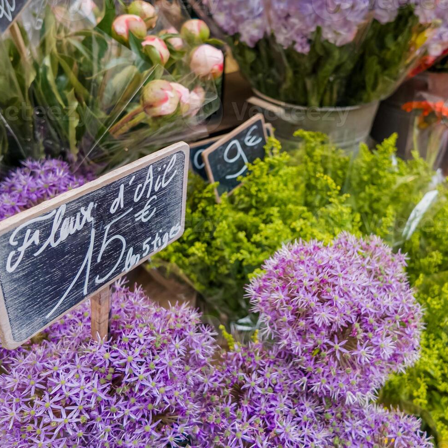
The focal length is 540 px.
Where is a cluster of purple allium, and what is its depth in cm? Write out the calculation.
Pixel: (340, 312)
Edge pixels: (273, 255), (403, 368)
Apparent size = sqrt((403 - 273)**2 + (368 - 255)**2) = 172 px
Real size ~ 12.8 cm
Distance = focal length * real size / apparent size = 540 * 12.8 / 172 = 40.2 cm
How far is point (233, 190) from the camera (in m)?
0.561
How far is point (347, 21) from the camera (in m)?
0.592
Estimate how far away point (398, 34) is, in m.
0.665
